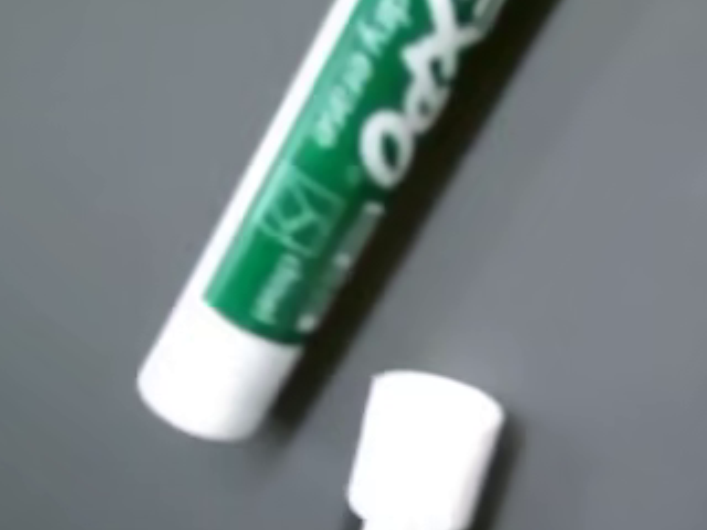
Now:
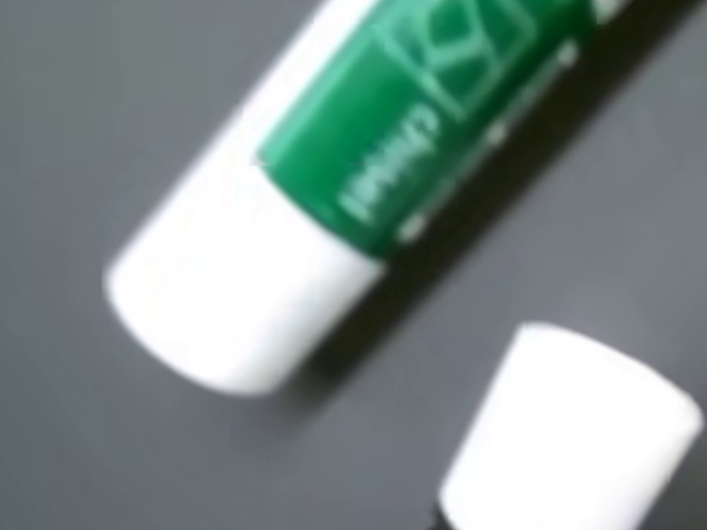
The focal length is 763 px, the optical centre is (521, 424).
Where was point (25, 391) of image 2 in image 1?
[109, 460]
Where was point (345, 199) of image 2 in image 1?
[255, 313]
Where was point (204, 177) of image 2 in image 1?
[179, 312]
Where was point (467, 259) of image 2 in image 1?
[359, 334]
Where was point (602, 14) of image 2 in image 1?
[385, 184]
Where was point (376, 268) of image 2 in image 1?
[294, 349]
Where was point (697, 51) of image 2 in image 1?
[468, 185]
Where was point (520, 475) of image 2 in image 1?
[379, 468]
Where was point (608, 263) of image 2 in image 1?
[444, 325]
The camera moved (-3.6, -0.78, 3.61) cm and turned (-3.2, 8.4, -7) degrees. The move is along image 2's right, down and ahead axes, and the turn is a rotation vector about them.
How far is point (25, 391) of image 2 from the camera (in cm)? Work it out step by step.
Same point in image 1: (109, 460)
Lens distortion: small
With the camera's turn undone = (109, 460) rotated by (3.2, -8.4, 7) degrees = (-48, 356)
Disparity in x = -48 − 25 = -73 px
Pixels from centre = -48 − 521 = -569 px
Depth = (focal length × move right − pixels from centre × move ahead) / disparity = (763 × (-3.6) − (-569) × 3.61) / (-73) = (-2746.8 − (-2054.09)) / (-73) = -692.71 / (-73) = 9.5 cm
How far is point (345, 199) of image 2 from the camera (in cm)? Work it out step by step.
Same point in image 1: (255, 313)
Lens distortion: small
With the camera's turn undone = (255, 313) rotated by (3.2, -8.4, 7) degrees = (138, 219)
Disparity in x = 138 − 345 = -207 px
Pixels from centre = 138 − 521 = -383 px
Depth = (focal length × move right − pixels from centre × move ahead) / disparity = (763 × (-3.6) − (-383) × 3.61) / (-207) = (-2746.8 − (-1382.63)) / (-207) = -1364.17 / (-207) = 6.6 cm
